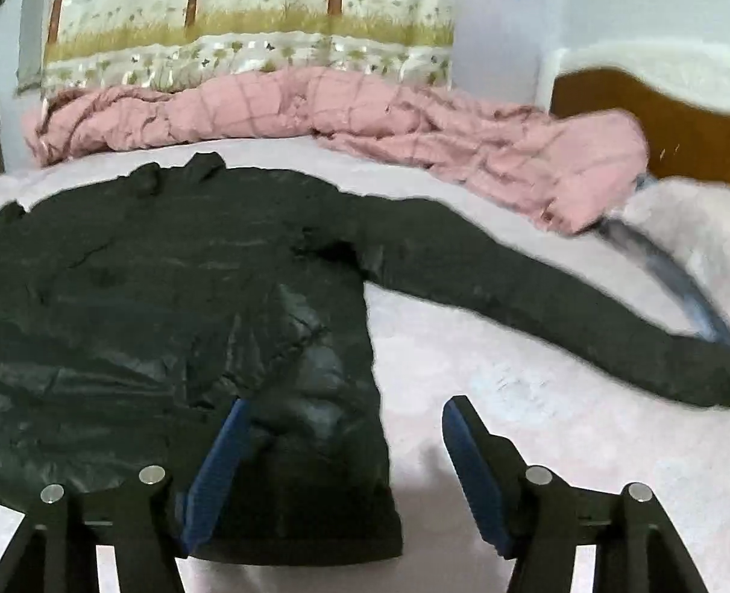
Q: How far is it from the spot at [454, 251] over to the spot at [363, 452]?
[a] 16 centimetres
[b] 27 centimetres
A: [b] 27 centimetres
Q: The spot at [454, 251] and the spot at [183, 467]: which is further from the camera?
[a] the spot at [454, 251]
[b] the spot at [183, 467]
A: [a] the spot at [454, 251]
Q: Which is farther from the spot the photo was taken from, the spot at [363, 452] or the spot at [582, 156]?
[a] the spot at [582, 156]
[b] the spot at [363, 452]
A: [a] the spot at [582, 156]
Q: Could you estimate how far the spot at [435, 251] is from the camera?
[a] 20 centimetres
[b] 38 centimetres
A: [b] 38 centimetres
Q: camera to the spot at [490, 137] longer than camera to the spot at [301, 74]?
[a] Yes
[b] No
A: [b] No
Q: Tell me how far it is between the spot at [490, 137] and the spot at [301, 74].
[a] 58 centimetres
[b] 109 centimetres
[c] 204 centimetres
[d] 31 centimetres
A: [a] 58 centimetres
